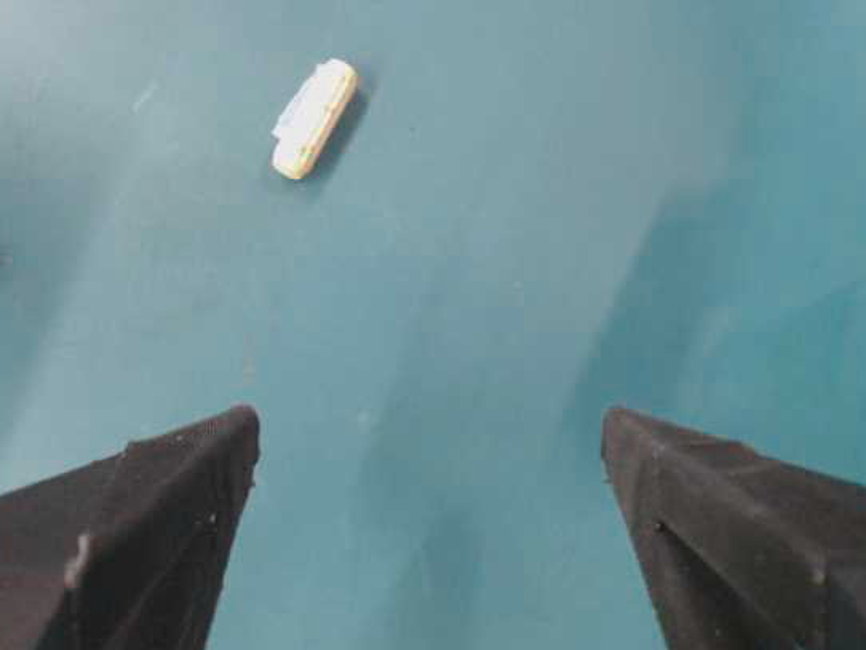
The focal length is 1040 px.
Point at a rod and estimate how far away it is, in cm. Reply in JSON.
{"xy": [312, 118], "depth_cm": 19.6}
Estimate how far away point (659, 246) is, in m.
0.207
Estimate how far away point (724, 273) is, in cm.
20.8
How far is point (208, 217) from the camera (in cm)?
20.0
